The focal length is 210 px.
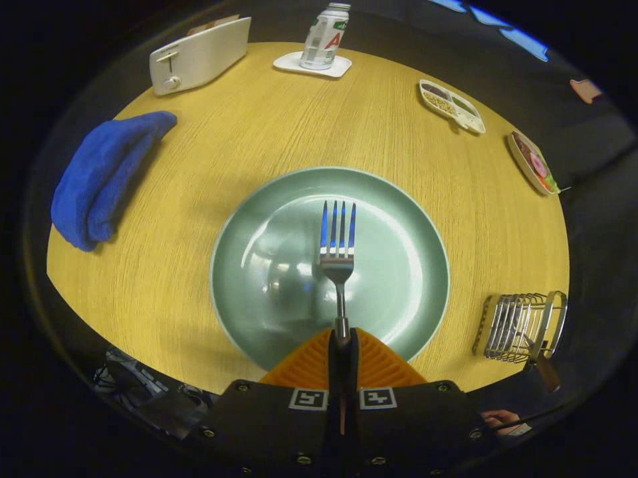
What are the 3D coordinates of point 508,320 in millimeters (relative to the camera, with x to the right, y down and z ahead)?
(223, 114, 160)

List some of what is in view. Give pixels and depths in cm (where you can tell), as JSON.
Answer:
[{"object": "fork", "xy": [337, 256], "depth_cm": 14.1}, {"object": "plate", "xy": [249, 265], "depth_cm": 16.2}, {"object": "wire cutlery holder", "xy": [518, 327]}]

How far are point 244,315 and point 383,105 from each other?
0.366 m

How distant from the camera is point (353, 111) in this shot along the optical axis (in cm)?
24.7

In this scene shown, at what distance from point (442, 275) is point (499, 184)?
0.277 metres

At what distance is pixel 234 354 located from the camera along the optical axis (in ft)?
0.480

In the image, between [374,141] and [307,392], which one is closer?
[307,392]

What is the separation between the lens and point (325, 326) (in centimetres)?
16.3

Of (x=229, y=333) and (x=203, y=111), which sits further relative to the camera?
(x=203, y=111)

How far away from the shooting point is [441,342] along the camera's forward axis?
182 mm

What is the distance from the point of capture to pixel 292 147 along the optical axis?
212mm

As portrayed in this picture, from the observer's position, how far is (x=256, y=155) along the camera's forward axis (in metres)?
0.201

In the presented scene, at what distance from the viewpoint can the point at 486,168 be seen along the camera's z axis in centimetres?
27.4

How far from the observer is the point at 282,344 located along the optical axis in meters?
0.149

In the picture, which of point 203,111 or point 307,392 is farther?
point 203,111

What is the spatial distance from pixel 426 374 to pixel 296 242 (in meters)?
0.218

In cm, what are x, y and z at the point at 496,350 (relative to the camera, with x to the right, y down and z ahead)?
(20.9, 15.8, 15.4)
